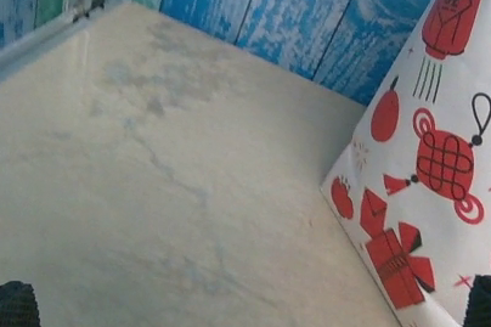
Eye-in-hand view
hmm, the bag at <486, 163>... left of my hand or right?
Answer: right
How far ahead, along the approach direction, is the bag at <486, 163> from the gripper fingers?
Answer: roughly 12.8 cm
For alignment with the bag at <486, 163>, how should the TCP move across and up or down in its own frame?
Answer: 11.4 cm to the right; 4.0 cm down
